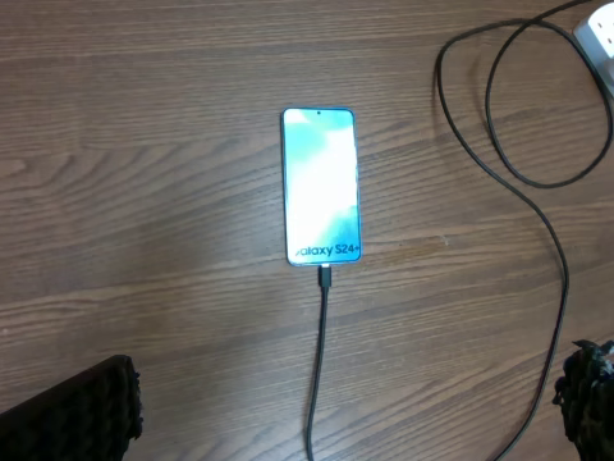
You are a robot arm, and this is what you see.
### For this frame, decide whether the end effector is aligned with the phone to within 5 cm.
no

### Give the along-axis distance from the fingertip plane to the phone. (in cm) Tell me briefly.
Around 32 cm to go.

